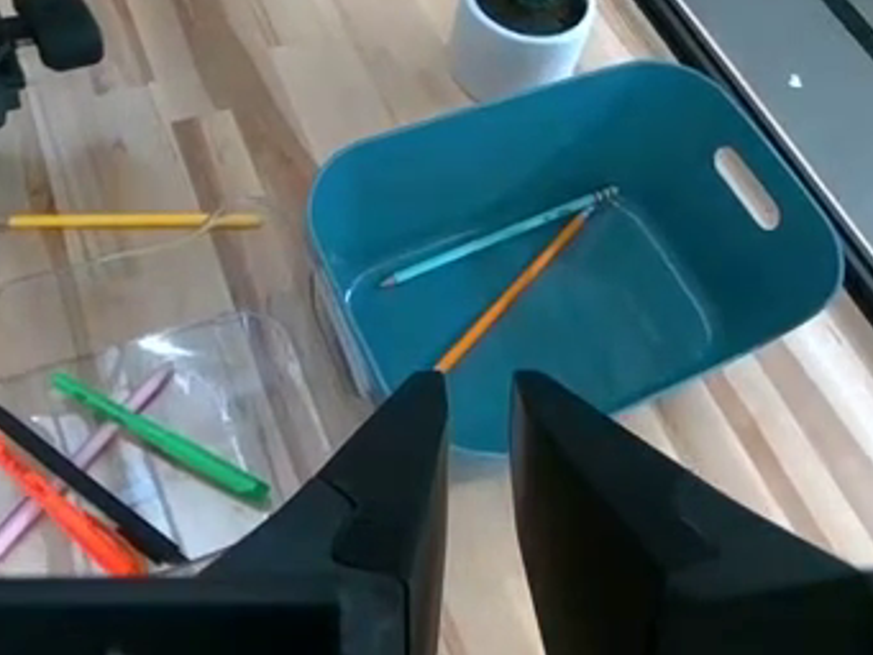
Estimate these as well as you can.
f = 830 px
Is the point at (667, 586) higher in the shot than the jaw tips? No
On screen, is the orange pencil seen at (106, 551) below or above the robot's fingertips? Below
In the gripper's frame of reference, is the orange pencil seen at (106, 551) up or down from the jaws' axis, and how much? Down 24.3 centimetres
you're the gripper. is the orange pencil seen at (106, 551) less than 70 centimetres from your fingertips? Yes
